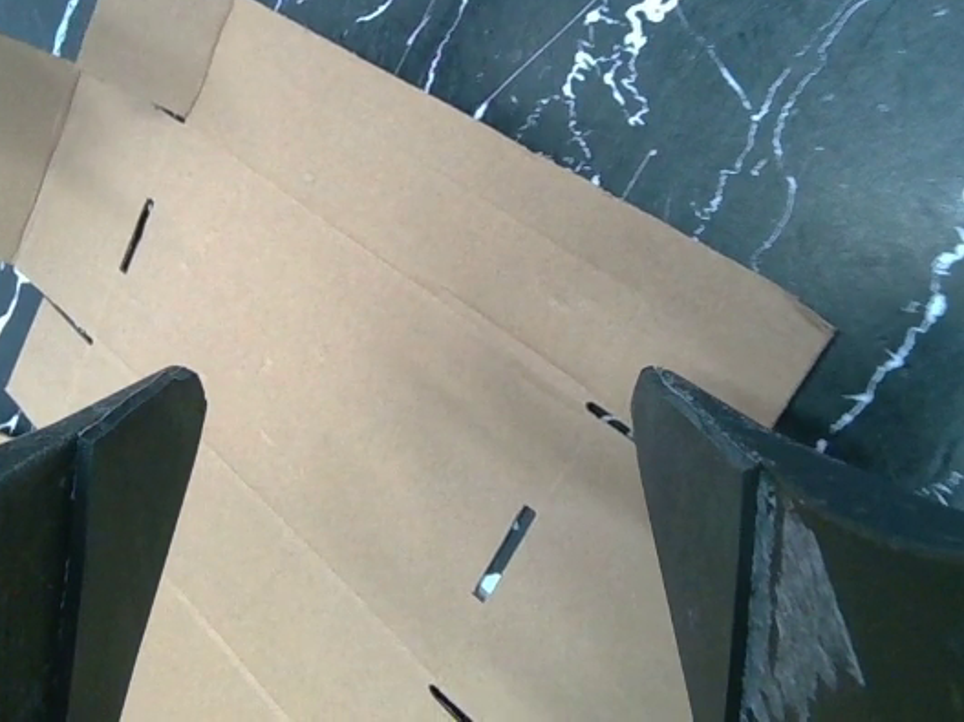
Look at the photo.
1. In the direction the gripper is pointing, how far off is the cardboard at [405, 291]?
64 millimeters.
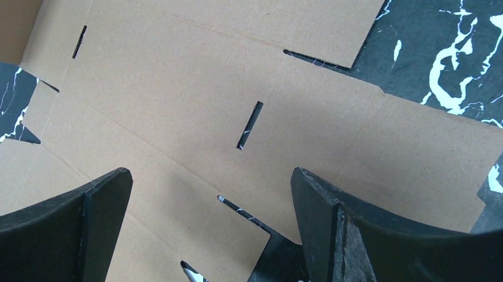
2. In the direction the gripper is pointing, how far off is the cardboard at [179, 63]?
85 millimeters.
